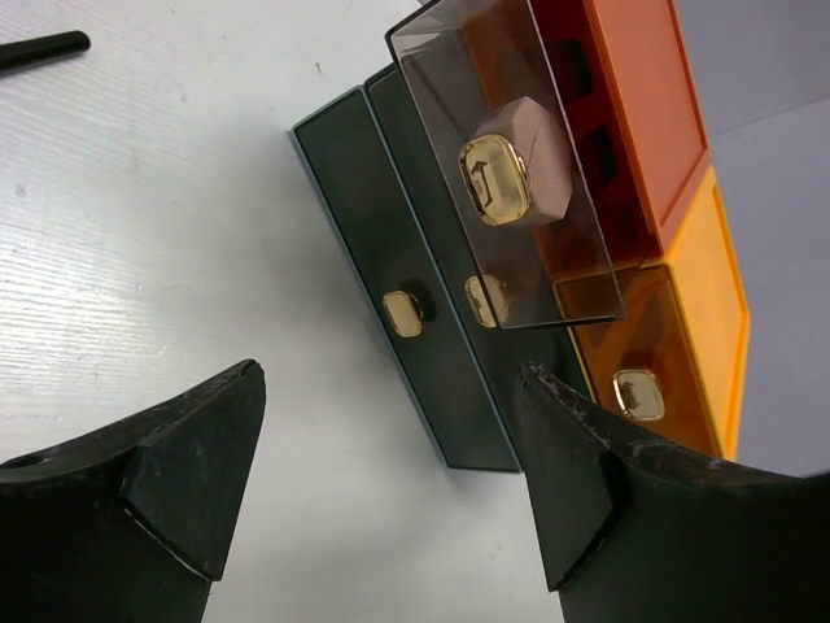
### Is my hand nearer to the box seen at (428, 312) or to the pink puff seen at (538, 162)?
pink puff

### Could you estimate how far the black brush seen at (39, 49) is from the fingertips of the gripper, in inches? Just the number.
10.6

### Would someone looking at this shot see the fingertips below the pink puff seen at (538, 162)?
yes

